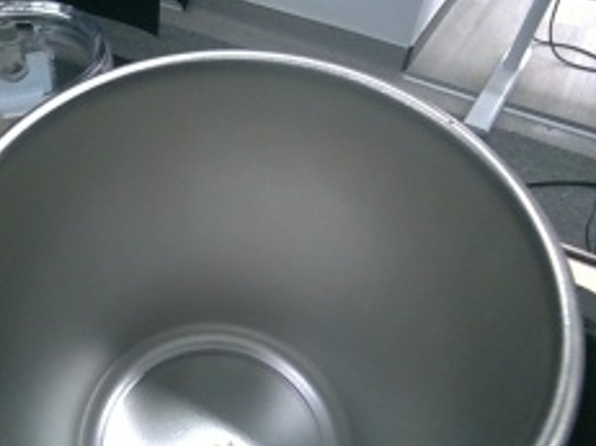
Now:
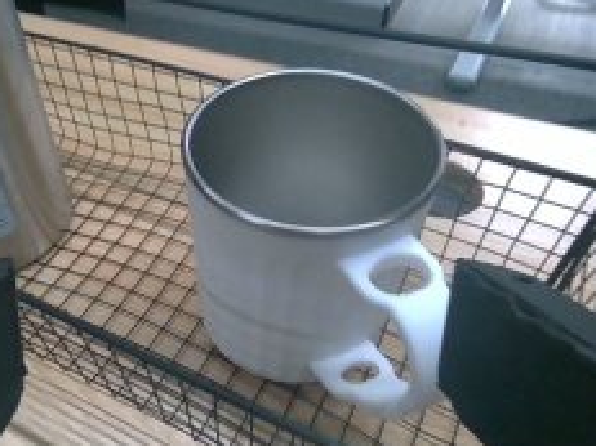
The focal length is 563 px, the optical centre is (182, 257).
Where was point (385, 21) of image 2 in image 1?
[407, 63]
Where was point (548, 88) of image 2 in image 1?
[557, 146]
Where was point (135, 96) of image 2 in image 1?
hidden
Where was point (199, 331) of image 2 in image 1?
hidden
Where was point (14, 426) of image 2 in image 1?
out of view
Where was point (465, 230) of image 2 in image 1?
hidden
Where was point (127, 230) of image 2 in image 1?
hidden
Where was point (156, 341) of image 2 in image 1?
hidden
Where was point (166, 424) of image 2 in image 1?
out of view
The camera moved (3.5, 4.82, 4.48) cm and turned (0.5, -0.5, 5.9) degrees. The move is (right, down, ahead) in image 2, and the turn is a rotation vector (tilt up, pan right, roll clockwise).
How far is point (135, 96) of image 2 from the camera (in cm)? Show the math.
Match in image 1: hidden, so can't triangulate
Depth by eye ~ 39.5 cm
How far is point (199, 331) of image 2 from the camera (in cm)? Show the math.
Match in image 1: hidden, so can't triangulate
Depth by eye ~ 26.2 cm
